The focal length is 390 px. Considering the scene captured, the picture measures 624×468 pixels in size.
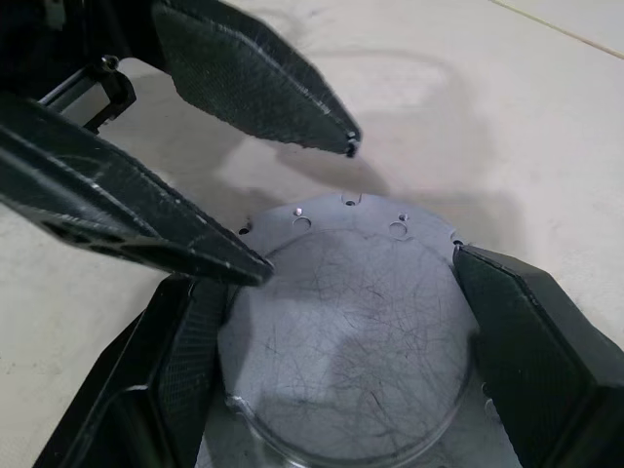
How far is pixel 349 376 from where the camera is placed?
82 millimetres

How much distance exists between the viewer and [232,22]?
3.16 inches

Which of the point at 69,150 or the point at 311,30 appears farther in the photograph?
the point at 311,30

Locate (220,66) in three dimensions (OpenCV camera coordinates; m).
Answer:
(-0.019, -0.038, 0.086)

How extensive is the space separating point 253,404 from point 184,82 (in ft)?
0.254

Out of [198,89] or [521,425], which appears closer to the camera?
[521,425]

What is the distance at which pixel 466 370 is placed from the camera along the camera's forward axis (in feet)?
0.269

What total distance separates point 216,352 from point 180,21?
7.2 cm

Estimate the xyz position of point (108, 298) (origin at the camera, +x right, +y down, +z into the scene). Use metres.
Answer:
(-0.062, 0.020, 0.119)

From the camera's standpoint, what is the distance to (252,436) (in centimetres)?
7.9

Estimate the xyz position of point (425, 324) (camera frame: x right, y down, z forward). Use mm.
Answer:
(27, 21, 88)

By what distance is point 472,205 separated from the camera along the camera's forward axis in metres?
0.137

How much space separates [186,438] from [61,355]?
6.3 centimetres

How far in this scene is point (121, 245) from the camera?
2.52 inches

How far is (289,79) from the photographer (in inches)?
3.17

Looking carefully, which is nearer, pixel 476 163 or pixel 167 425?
pixel 167 425

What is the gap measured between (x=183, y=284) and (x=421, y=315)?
0.177ft

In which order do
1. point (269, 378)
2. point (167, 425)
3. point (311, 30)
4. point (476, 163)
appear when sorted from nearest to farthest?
point (167, 425)
point (269, 378)
point (476, 163)
point (311, 30)

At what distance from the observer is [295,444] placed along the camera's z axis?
7.4 cm

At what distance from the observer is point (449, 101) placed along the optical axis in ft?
0.556

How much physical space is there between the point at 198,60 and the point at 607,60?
198mm

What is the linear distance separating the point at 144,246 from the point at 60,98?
0.062 m

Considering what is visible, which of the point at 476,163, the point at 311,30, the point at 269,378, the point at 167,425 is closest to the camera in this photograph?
the point at 167,425
